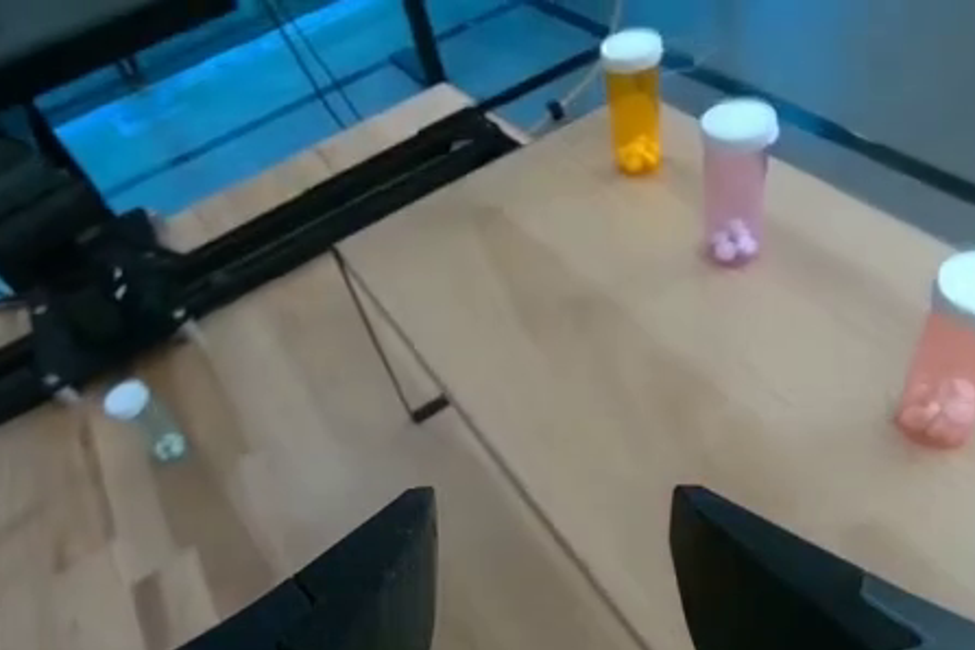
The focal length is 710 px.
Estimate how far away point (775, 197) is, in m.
0.312
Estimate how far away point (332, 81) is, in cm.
271.8
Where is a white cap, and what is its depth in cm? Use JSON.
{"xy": [631, 51], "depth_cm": 30.8}
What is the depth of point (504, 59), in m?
2.568
